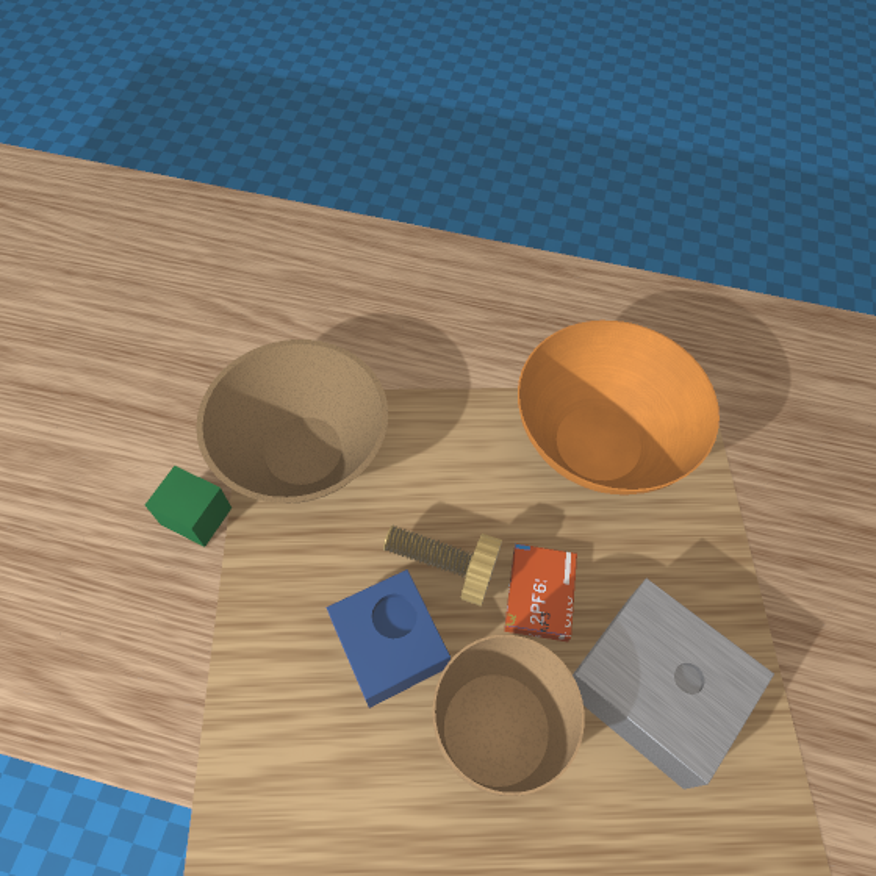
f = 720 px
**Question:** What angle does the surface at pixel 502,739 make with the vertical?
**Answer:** 90°

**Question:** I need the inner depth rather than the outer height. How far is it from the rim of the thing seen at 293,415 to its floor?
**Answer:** 5 centimeters

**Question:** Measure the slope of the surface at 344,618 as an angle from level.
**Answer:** 0°

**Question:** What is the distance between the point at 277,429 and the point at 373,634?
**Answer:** 19 centimeters

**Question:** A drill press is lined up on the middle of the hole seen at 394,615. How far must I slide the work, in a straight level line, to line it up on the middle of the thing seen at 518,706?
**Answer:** 9 centimeters

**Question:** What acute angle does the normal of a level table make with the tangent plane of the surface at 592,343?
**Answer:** 25°

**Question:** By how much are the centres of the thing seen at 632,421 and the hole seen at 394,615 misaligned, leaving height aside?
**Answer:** 22 centimeters

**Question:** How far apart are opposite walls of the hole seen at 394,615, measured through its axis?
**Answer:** 3 centimeters

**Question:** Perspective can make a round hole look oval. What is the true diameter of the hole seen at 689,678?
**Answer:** 2 centimeters

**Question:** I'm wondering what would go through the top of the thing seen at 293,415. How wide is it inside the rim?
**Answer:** 13 centimeters

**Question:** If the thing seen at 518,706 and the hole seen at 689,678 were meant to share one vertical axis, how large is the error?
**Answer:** 12 centimeters

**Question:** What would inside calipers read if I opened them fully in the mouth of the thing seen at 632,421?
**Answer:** 14 centimeters

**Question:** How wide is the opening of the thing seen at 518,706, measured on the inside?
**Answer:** 8 centimeters

